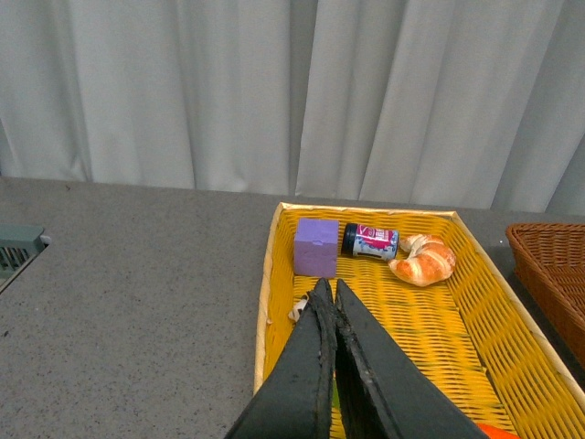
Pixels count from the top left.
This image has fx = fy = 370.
In the depth comparison of the spot at pixel x=187, y=139 and the spot at pixel x=22, y=315, the closer one is the spot at pixel x=22, y=315.
The image puts the spot at pixel x=181, y=330 at a depth of 43.0 cm.
Taking depth into account, the spot at pixel x=164, y=283 and the spot at pixel x=24, y=186 are 42.6 cm apart.
Comparing the spot at pixel x=24, y=186 with the spot at pixel x=164, y=266, the nearer to the camera is the spot at pixel x=164, y=266.
